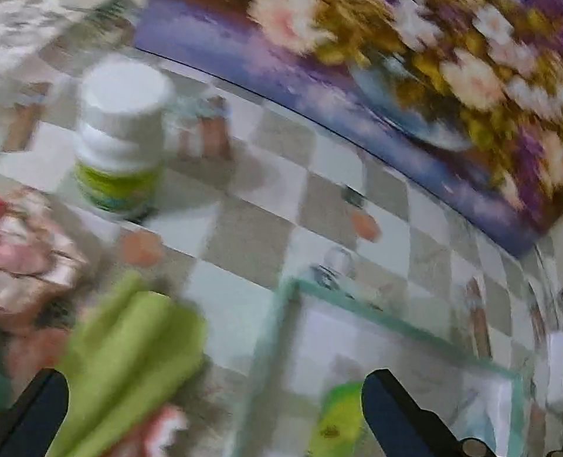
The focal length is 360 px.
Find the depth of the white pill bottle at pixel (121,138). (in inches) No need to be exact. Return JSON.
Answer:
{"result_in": 7}
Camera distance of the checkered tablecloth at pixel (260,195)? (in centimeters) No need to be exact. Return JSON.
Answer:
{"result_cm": 30}
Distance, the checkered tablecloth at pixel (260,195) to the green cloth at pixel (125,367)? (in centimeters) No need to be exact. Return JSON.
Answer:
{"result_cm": 18}
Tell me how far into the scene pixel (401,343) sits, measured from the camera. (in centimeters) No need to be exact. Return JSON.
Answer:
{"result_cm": 28}
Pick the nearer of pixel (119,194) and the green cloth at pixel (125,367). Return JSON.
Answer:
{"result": "green cloth at pixel (125,367)"}
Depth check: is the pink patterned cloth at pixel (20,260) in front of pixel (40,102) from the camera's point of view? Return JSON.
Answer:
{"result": true}
